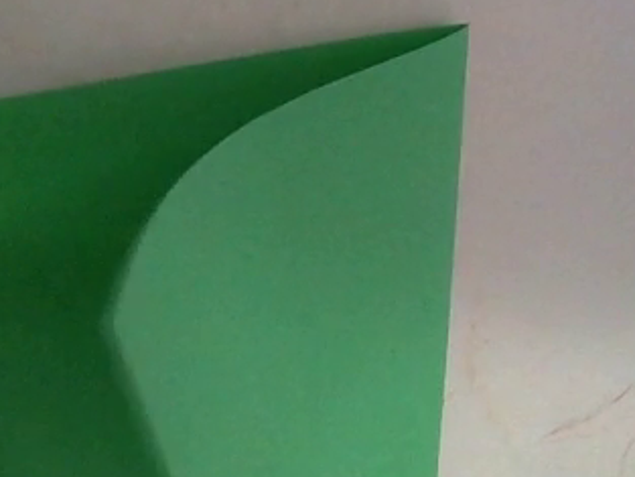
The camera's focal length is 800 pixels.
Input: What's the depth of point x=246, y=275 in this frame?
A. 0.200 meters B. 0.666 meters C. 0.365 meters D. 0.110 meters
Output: D.
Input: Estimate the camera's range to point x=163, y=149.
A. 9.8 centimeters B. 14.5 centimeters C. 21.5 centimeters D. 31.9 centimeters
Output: A.
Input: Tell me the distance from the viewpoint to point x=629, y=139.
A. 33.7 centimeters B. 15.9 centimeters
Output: B.
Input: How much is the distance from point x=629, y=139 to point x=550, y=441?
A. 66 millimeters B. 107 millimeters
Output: A.
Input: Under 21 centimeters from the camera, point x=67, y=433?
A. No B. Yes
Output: B.
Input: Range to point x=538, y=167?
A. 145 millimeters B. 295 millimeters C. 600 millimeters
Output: A.
